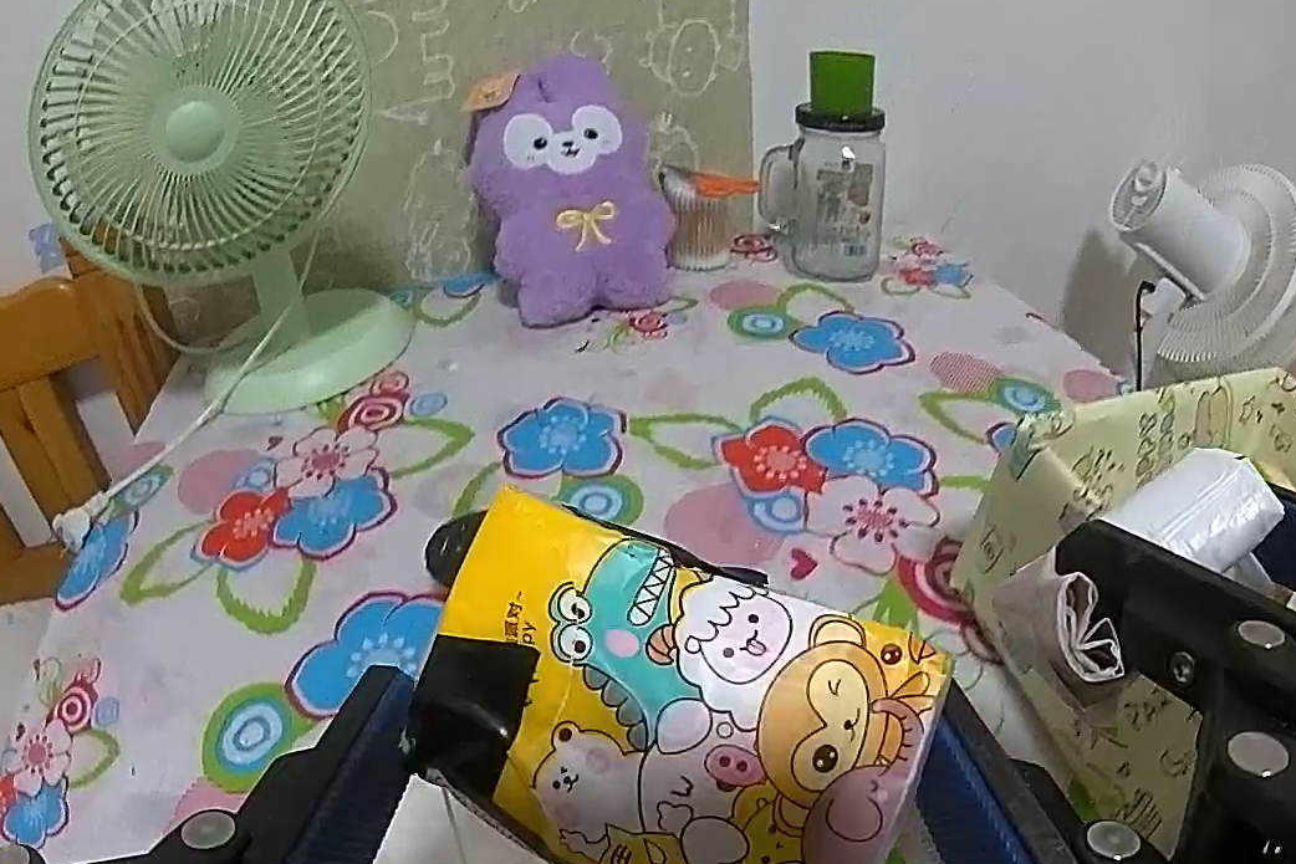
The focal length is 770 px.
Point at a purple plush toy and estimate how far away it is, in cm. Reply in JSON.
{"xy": [573, 192], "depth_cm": 53.0}
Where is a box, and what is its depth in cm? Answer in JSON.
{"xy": [1059, 502], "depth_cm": 23.5}
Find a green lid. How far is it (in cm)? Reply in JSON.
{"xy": [842, 85], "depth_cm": 51.7}
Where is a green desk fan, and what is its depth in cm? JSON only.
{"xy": [200, 129], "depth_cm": 33.3}
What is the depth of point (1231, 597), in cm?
8.2
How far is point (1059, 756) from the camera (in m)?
0.254
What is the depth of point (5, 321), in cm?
49.9
